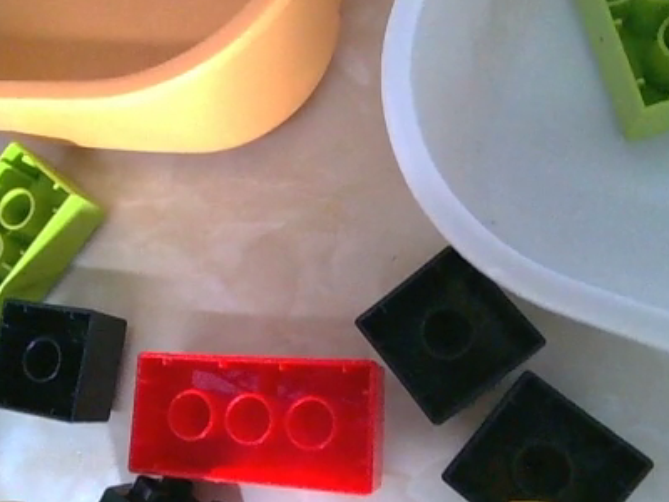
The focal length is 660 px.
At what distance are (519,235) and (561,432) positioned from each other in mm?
55

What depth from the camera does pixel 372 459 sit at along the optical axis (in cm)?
15.3

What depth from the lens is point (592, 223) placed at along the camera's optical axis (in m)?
0.177

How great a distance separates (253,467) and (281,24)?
10.4 cm

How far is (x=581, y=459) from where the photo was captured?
0.145 m

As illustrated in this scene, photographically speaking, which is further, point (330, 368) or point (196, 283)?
point (196, 283)

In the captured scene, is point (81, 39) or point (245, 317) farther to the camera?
point (81, 39)

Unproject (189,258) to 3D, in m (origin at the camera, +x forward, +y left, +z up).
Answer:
(0.201, 0.045, -0.002)

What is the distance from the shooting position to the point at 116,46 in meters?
0.221

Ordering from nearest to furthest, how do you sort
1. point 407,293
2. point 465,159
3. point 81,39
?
point 407,293, point 465,159, point 81,39

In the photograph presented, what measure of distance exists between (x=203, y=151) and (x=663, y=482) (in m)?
0.149

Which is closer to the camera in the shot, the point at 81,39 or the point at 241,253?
the point at 241,253

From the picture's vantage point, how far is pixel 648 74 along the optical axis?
169 millimetres

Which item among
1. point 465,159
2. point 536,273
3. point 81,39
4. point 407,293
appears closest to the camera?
point 536,273

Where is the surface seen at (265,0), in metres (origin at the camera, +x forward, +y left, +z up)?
(0.139, 0.015, 0.052)

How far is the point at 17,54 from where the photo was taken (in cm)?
22.8

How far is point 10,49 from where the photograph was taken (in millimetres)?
229

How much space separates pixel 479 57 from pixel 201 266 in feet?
0.322

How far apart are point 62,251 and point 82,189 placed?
0.025 m

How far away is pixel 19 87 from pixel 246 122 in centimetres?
5.9

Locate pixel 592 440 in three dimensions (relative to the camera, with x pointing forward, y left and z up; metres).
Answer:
(0.145, -0.055, -0.041)

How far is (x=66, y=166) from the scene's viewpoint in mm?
218

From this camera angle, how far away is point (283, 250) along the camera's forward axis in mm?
195
